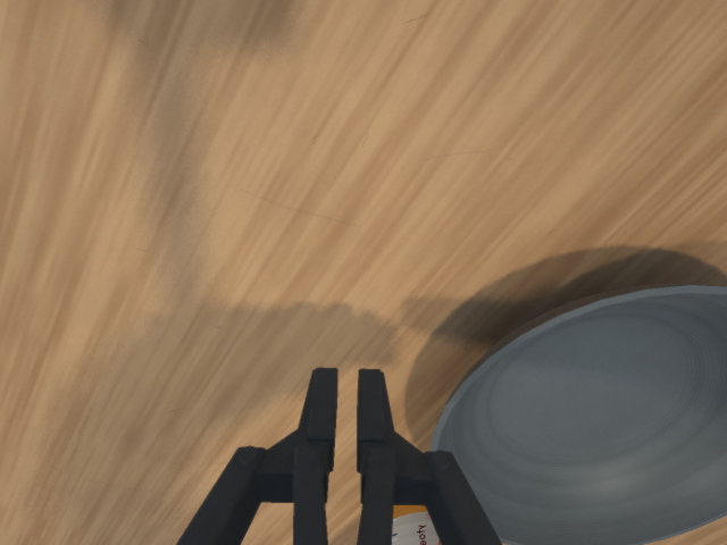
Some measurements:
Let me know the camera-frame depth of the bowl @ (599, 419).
The z-distance from the camera to the bowl @ (599, 419) is 211 mm.
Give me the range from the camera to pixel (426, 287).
In camera coordinates, pixel (426, 287) has a depth of 177 mm.
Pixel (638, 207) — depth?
The z-distance from the camera to pixel (638, 207) is 160 mm.
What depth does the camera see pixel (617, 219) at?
Looking through the camera, pixel (617, 219) is about 162 mm away.
